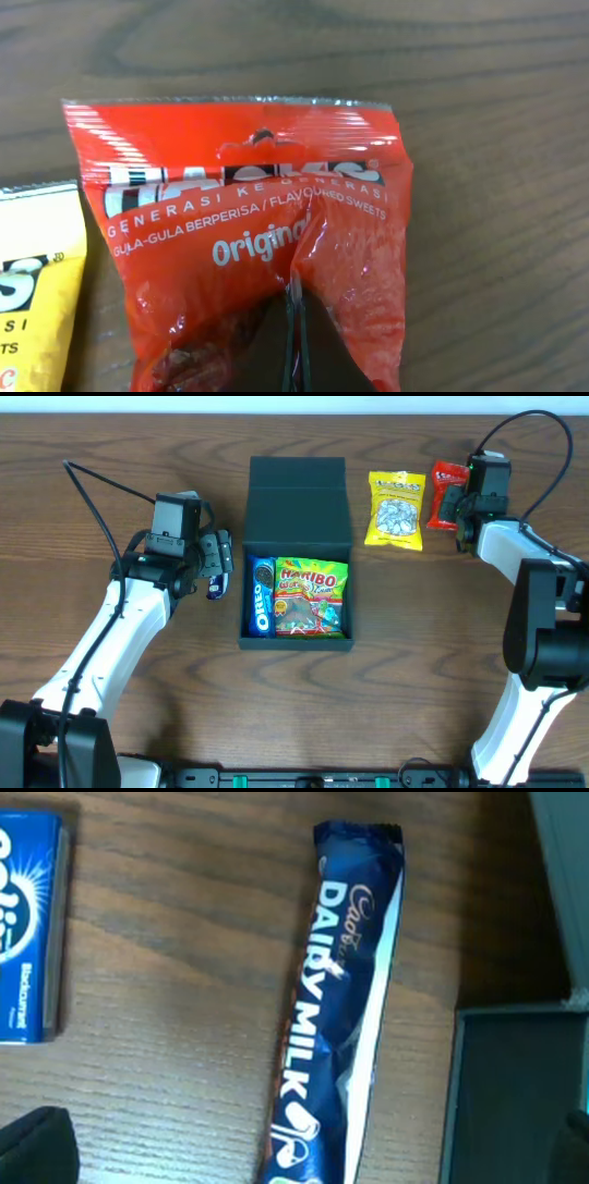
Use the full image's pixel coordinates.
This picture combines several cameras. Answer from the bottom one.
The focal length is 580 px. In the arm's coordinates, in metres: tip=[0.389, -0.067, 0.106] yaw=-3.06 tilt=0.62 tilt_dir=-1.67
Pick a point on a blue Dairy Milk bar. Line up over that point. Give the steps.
Blue Dairy Milk bar: at (336, 1034)
Spot straight below the gripper: (262, 1077)
Gap right in the picture ≈ 0.021 m
Gap up in the picture ≈ 0.016 m
Picture right, in the arm's axes = (cos(yaw), sin(yaw)) = (cos(-3.06), sin(-3.06)) = (-0.997, -0.082)
Picture up, in the arm's axes = (-sin(yaw), cos(yaw)) = (0.082, -0.997)
Move = gap right * picture right + gap up * picture up = 0.021 * (-0.997, -0.082) + 0.016 * (0.082, -0.997) = (-0.020, -0.018) m
Goal = tip + move = (0.389, -0.067) + (-0.020, -0.018) = (0.369, -0.085) m
Length of the move = sqrt((-0.020)^2 + (-0.018)^2) = 0.027 m
Already lined up (within 0.02 m)? 0.027 >= 0.02, so no
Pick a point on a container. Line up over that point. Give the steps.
Container: at (506, 1131)
Spot straight below the gripper: (262, 1077)
Gap right in the picture ≈ 0.071 m
Gap up in the picture ≈ -0.012 m
Picture right, in the arm's axes = (cos(yaw), sin(yaw)) = (cos(-3.06), sin(-3.06)) = (-0.997, -0.082)
Picture up, in the arm's axes = (-sin(yaw), cos(yaw)) = (0.082, -0.997)
Move = gap right * picture right + gap up * picture up = 0.071 * (-0.997, -0.082) + (-0.012) * (0.082, -0.997) = (-0.072, 0.006) m
Goal = tip + move = (0.389, -0.067) + (-0.072, 0.006) = (0.317, -0.061) m
Length of the move = sqrt((-0.072)^2 + 0.006^2) = 0.072 m
Already lined up (within 0.02 m)? 0.072 >= 0.02, so no
